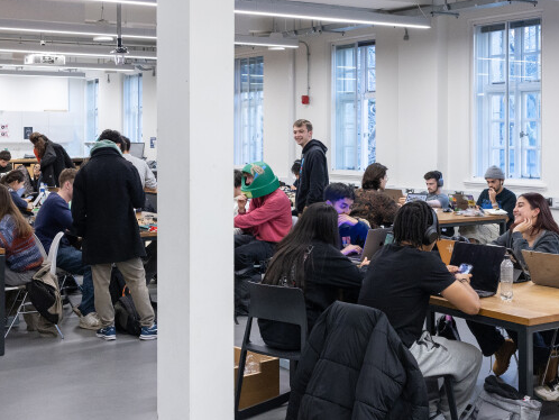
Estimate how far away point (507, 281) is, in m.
4.275
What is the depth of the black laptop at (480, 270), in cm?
448.8
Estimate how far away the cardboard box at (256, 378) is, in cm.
477.7
